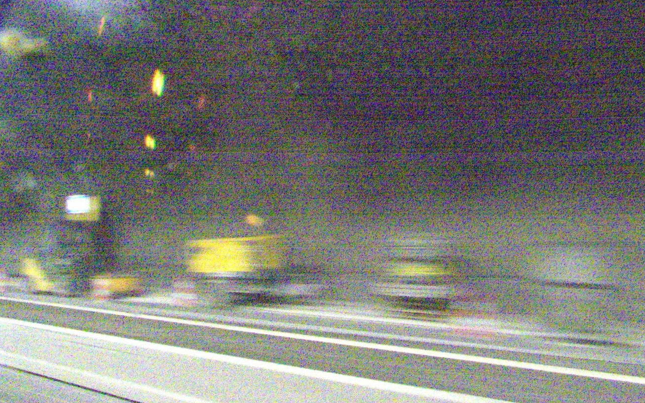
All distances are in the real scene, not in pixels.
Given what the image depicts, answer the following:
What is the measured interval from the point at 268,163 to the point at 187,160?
329cm

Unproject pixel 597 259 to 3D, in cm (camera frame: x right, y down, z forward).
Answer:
(405, 80, 673)

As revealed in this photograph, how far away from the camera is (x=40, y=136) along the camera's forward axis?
19.5m

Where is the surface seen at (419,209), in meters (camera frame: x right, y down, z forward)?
(2.29, 0.17, 11.20)

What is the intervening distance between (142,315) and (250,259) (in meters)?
2.49

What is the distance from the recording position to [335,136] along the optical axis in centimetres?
1215

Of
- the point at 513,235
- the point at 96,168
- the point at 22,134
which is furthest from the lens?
the point at 22,134

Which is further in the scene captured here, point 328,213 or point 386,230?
point 328,213

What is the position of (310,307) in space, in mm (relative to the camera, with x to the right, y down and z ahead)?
(-250, 2323, 11093)

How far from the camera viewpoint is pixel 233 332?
844 cm

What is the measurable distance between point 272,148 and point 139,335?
21.6ft

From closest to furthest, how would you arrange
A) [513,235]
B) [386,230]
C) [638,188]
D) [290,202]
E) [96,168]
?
[638,188] < [513,235] < [386,230] < [290,202] < [96,168]

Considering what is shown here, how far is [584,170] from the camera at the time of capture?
8898 millimetres

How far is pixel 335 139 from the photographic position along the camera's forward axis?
39.9 ft

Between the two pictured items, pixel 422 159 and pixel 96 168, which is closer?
pixel 422 159

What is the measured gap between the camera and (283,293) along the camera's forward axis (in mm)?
11366

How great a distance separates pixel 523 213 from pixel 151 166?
1223 centimetres

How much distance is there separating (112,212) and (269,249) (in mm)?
9902

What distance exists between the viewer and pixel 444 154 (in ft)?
34.8

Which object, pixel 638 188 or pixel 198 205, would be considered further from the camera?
pixel 198 205

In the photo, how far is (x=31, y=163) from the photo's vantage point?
2114 cm

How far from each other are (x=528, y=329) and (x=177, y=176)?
12.0m

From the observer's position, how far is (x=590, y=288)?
6.94m
